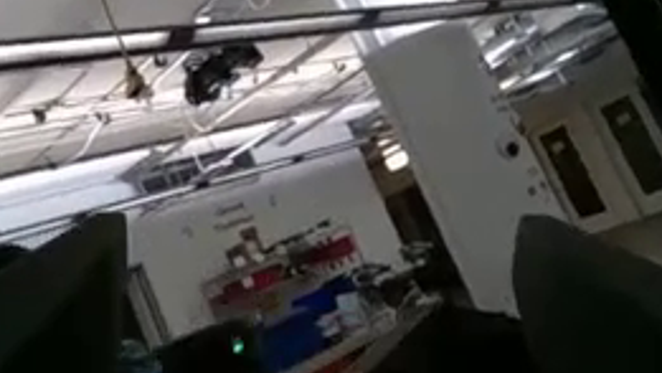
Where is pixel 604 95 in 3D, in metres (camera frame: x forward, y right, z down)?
(5.596, 1.790, -0.615)

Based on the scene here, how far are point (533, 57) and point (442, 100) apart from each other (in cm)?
129.7

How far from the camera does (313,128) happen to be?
6.075 m

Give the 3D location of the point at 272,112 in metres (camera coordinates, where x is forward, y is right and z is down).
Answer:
(5.984, -0.437, -0.543)

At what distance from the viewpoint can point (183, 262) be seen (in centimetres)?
577.4

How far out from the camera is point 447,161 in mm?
4709

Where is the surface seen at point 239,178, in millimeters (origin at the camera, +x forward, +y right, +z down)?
(6021, -680, -62)

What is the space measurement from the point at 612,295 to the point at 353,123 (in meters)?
5.985

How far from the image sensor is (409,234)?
587.5 centimetres

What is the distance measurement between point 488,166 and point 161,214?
2.419 metres

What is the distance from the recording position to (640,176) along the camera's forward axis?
5547 mm

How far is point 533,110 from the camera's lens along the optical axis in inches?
224.90

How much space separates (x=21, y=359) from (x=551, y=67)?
587.7cm

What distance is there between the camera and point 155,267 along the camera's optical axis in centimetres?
573.7

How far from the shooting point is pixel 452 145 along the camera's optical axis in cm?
470.7

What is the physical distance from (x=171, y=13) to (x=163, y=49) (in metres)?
1.894

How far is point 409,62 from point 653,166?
1849 millimetres

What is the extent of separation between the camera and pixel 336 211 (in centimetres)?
596.1
